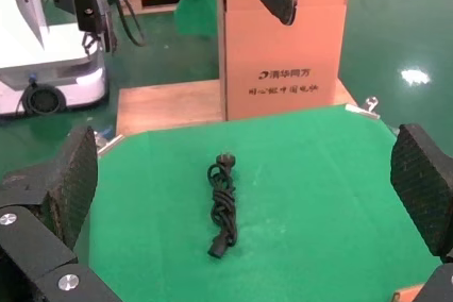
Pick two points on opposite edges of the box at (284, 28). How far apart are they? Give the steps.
Actual span ~ 39.5 cm
Endpoints: (223, 30), (343, 27)
Span in the image = sqrt((343 - 223)**2 + (30 - 27)**2) = 120 px
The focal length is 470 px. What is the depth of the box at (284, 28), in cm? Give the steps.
Distance = focal length * actual span / span in the image = 470 * 39.5 / 120 = 154.7 cm
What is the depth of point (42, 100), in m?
2.381
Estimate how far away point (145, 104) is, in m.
2.395
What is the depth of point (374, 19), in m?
2.828
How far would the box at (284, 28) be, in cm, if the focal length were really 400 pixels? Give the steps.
Distance = focal length * actual span / span in the image = 400 * 39.5 / 120 = 131.7 cm
